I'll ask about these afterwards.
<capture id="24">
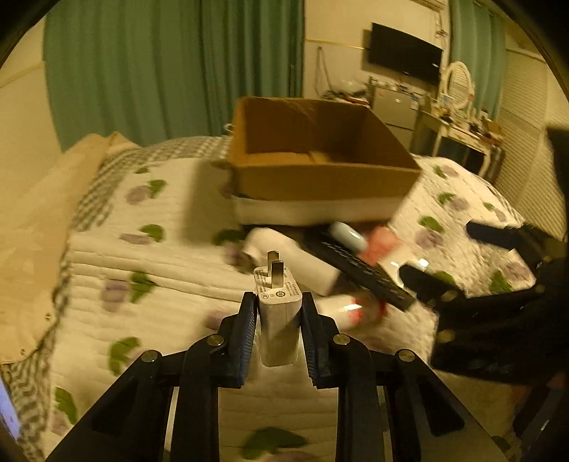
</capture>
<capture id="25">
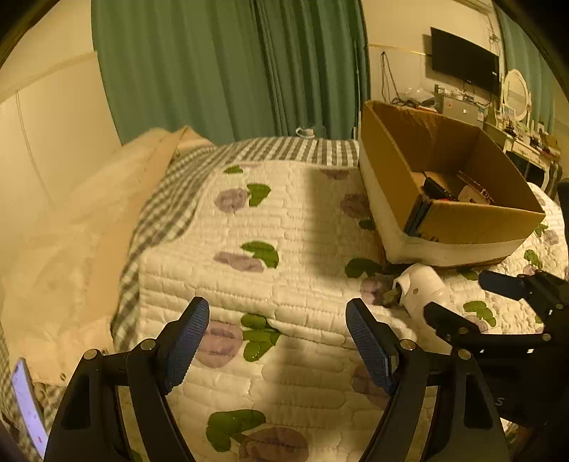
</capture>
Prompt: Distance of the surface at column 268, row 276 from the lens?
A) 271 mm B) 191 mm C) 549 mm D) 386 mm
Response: B

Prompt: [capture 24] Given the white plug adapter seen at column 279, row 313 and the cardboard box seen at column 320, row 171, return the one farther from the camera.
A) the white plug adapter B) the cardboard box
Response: B

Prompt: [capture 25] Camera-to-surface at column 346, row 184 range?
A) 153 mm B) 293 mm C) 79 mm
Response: B

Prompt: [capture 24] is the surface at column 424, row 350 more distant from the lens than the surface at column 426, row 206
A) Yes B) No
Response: B

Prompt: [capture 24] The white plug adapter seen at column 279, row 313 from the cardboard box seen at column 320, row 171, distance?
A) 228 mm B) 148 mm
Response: B

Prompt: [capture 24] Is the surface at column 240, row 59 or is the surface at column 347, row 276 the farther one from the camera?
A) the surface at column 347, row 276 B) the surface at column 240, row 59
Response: B

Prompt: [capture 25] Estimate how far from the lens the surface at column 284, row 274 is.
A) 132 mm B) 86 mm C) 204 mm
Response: C

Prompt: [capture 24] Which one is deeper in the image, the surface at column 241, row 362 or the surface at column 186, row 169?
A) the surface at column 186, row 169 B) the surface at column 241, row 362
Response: A

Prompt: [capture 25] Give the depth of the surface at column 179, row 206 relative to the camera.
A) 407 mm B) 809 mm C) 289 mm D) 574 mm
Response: C

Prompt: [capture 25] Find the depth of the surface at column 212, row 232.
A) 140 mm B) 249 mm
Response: B

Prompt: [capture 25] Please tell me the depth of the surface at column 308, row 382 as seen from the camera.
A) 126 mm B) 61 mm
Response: A

